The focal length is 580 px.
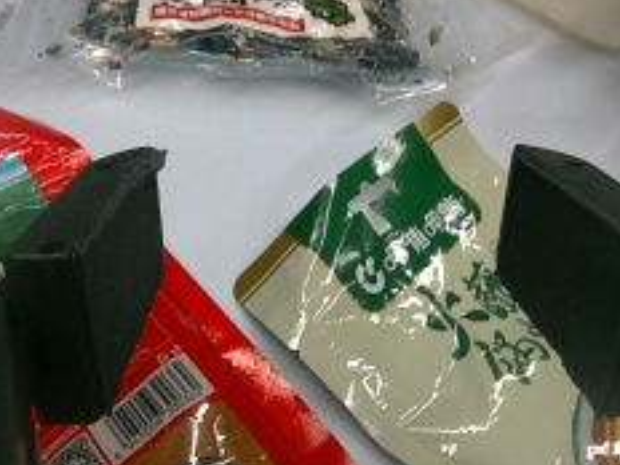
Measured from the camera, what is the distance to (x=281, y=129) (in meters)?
0.26

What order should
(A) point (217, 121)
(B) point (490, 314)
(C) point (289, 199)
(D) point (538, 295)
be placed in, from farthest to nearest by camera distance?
(A) point (217, 121)
(C) point (289, 199)
(B) point (490, 314)
(D) point (538, 295)

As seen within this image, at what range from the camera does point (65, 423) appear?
0.08 m

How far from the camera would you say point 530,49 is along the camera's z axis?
35.0 cm

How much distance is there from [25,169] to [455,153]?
0.17 metres

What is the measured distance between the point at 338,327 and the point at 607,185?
0.11 meters

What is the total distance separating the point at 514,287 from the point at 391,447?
8.9 cm

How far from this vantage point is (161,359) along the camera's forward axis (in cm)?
16.2

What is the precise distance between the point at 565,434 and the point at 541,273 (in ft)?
0.33

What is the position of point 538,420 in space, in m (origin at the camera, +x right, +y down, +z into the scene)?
(0.069, 0.057, 0.178)

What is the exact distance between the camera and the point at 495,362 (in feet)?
0.64

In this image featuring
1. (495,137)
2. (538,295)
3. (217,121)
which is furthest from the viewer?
(495,137)

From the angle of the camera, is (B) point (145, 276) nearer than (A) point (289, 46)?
Yes

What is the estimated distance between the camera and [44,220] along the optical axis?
83 millimetres

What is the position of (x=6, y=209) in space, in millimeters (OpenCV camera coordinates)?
(-107, -8, 200)

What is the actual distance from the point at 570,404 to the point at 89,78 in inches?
9.20

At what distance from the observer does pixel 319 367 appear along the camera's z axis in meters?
0.18

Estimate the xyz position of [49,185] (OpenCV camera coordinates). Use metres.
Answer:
(-0.097, -0.017, 0.211)

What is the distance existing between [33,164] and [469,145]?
17.6 cm

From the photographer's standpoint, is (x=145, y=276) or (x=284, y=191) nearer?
(x=145, y=276)

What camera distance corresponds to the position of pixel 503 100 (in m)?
0.31

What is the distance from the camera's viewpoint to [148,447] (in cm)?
14.5

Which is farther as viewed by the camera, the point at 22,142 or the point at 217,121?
the point at 217,121
